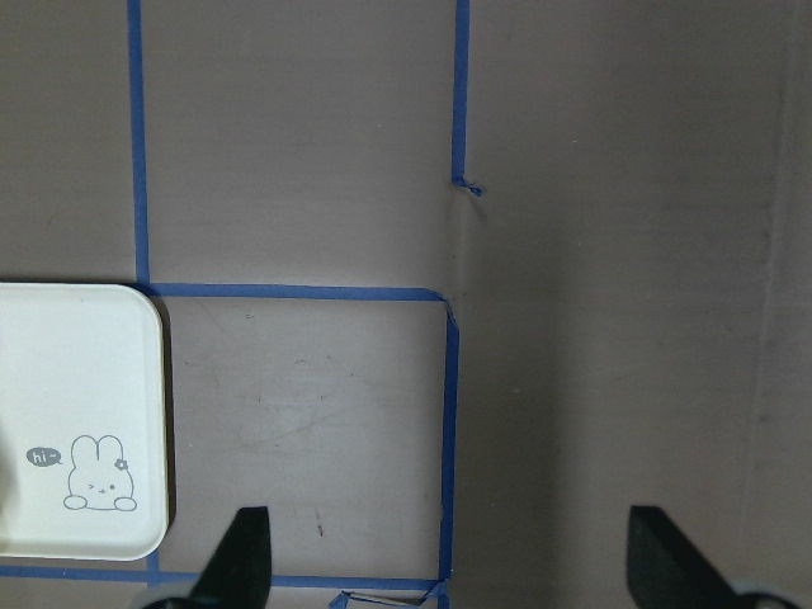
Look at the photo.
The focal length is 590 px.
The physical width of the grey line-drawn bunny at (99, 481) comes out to 49 mm.
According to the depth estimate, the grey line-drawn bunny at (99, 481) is 476 mm from the camera.
